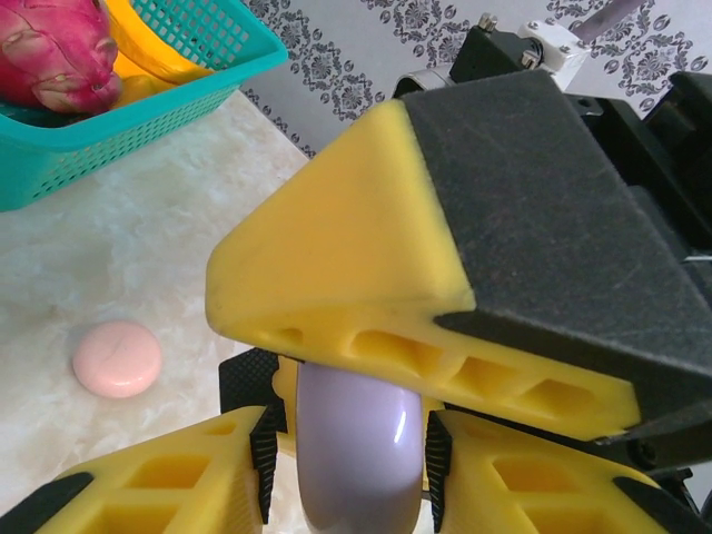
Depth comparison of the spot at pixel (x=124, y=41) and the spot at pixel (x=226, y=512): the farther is the spot at pixel (x=124, y=41).
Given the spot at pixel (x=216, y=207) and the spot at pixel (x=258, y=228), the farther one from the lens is the spot at pixel (x=216, y=207).
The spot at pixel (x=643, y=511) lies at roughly 6.0 cm from the camera.
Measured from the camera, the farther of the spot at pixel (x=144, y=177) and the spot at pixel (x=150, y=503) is the spot at pixel (x=144, y=177).
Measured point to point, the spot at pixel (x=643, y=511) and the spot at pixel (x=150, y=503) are 6.8 cm apart.
